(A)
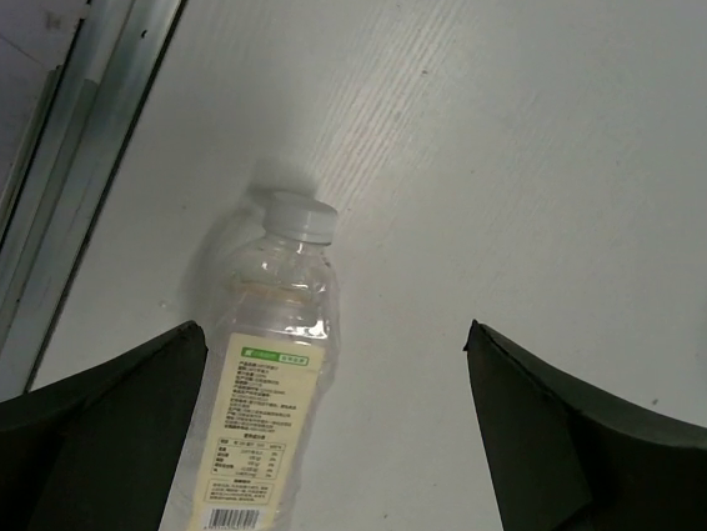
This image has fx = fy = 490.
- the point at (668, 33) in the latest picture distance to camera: 317 millimeters
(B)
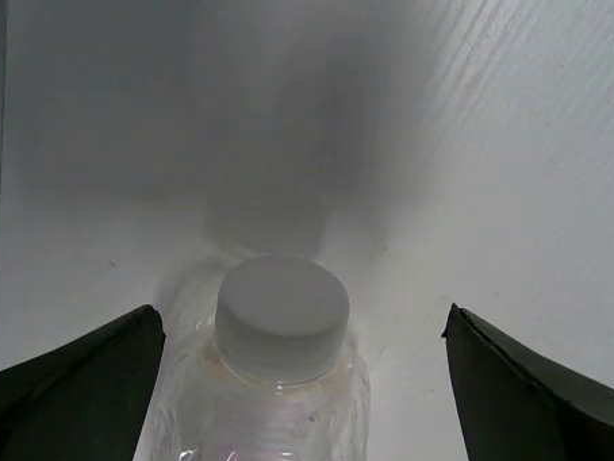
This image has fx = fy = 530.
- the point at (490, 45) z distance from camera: 152 millimeters
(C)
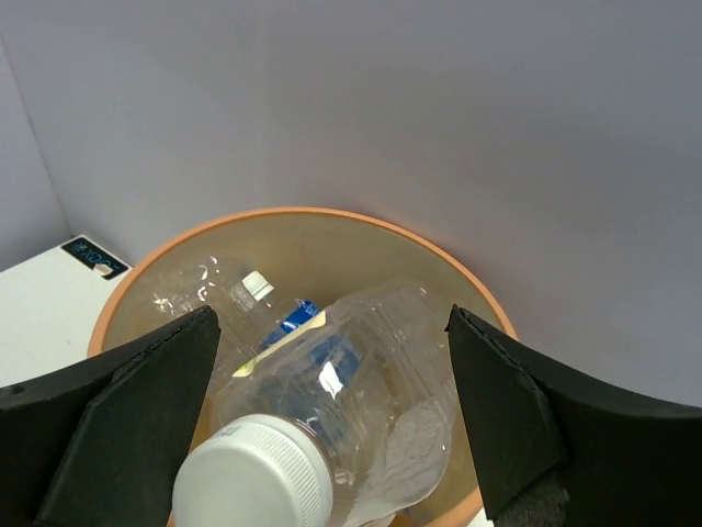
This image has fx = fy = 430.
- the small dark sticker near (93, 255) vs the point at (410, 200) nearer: the point at (410, 200)
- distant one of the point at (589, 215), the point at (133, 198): the point at (133, 198)
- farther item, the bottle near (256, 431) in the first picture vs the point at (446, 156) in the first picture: the point at (446, 156) in the first picture
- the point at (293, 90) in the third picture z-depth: 322 millimeters
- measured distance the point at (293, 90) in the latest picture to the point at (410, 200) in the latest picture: 121 millimeters
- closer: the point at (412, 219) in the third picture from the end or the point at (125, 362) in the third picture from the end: the point at (125, 362) in the third picture from the end
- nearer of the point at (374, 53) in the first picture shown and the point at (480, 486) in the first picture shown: the point at (374, 53) in the first picture shown
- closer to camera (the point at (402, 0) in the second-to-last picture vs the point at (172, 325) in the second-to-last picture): the point at (402, 0) in the second-to-last picture
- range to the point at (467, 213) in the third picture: 296 millimeters
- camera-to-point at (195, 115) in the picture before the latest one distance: 168 millimeters
